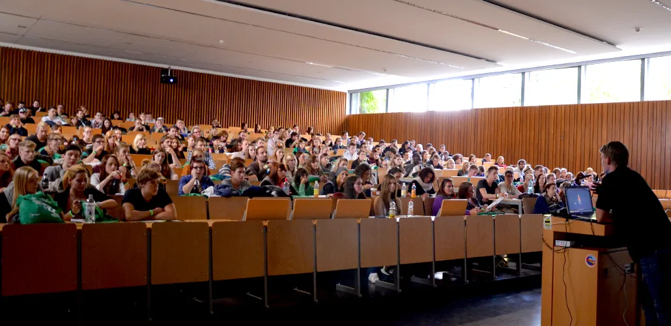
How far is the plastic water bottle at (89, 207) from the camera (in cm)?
416.4
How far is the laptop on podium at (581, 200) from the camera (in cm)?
426.2
